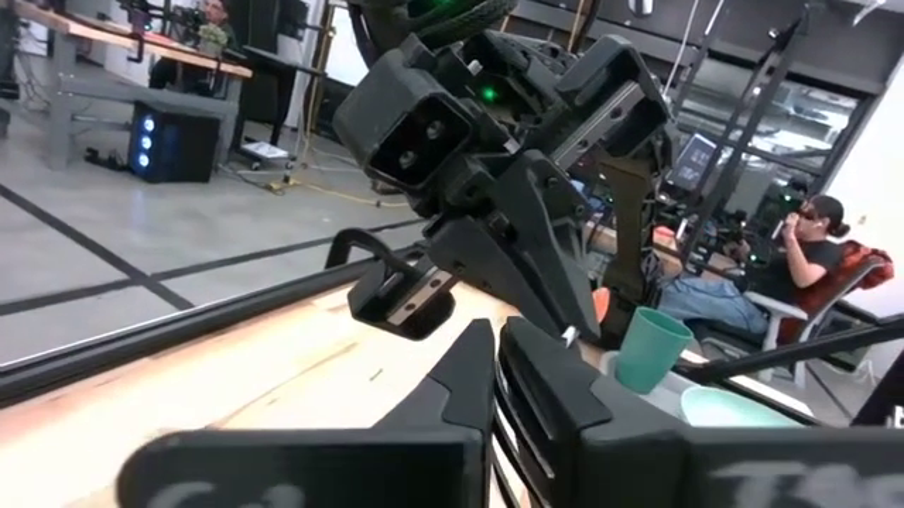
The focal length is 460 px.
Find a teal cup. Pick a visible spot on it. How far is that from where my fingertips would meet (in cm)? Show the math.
Where the fingertips would meet: at (499, 338), depth ≈ 11.0 cm
Teal cup: at (657, 339), depth ≈ 59.1 cm
Forward = object depth − fingertip depth = 59.1 − 11.0 = 48.1 cm
Right of the fingertips ≈ 25.0 cm
Down from the fingertips ≈ 8.6 cm
Straight-line distance = √(forward² + right² + down²) = √(48.1² + 25.0² + 8.6²) = 54.9 cm
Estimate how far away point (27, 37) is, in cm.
272.0
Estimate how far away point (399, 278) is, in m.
0.242
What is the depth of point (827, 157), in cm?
413.0
